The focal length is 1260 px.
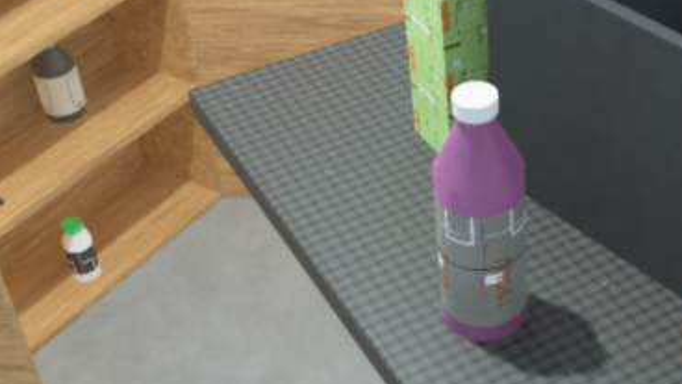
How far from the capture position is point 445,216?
876 millimetres

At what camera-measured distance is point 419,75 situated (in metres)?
1.094

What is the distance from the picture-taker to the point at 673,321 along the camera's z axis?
927 mm

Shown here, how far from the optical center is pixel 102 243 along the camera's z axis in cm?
215.8

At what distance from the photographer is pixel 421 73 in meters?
1.089
